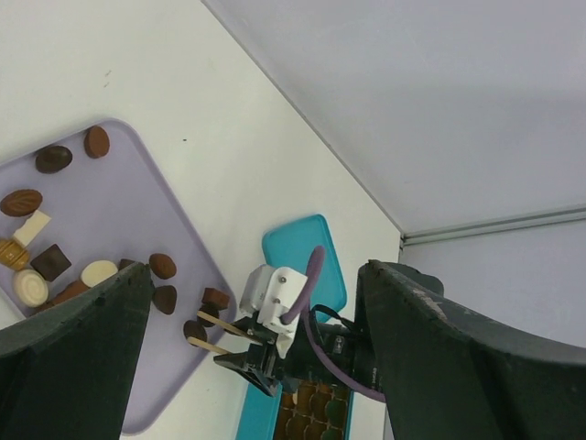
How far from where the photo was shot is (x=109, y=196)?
1.422 feet

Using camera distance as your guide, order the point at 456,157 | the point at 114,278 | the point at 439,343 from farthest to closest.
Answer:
the point at 456,157, the point at 114,278, the point at 439,343

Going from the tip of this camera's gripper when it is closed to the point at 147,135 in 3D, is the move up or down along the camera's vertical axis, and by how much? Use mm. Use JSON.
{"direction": "up", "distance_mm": 127}

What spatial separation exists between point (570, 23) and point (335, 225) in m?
0.48

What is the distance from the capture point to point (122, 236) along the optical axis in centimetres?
43.7

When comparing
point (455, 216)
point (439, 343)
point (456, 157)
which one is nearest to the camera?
point (439, 343)

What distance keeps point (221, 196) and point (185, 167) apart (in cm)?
7.1

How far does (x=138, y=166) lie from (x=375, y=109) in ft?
1.60

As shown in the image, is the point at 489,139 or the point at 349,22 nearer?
the point at 349,22

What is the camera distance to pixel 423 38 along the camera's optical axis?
0.64 metres

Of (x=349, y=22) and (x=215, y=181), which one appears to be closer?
(x=215, y=181)

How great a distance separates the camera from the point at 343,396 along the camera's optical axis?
0.64 metres

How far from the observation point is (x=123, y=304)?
113mm

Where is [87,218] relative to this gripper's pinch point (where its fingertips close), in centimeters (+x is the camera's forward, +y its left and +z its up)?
(25.9, 20.7, 2.1)

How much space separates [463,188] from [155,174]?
704mm

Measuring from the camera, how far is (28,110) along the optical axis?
38.2 centimetres

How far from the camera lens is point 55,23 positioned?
1.379 feet

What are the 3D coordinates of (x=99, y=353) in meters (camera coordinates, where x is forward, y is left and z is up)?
(0.096, 0.049, -0.034)

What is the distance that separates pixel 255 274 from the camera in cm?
33.7

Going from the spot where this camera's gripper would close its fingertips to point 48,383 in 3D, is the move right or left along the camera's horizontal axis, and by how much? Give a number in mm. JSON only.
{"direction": "left", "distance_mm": 33}

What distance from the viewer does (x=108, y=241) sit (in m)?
0.42

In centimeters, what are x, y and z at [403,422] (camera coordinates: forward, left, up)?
(11.1, -3.0, -5.6)

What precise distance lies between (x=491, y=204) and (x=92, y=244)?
0.87m

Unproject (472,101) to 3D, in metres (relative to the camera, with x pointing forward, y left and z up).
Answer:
(0.725, -0.315, 0.210)

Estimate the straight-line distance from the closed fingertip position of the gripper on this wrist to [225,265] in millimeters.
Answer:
419

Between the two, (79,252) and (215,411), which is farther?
(215,411)

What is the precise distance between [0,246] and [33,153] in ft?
0.33
